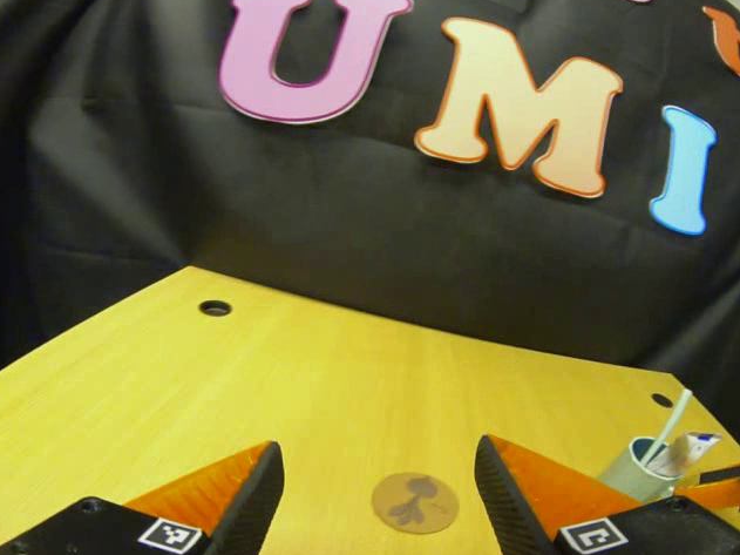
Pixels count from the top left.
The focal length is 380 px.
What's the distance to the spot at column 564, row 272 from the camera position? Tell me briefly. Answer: The z-distance from the camera to the spot at column 564, row 272 is 615 millimeters.
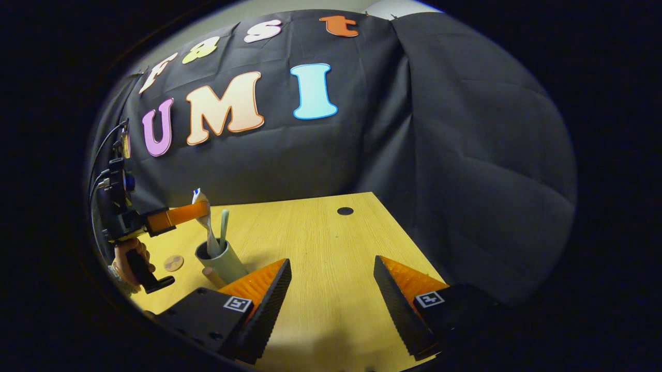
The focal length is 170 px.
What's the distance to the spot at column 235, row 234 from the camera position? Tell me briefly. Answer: The z-distance from the camera to the spot at column 235, row 234 is 439 millimeters.
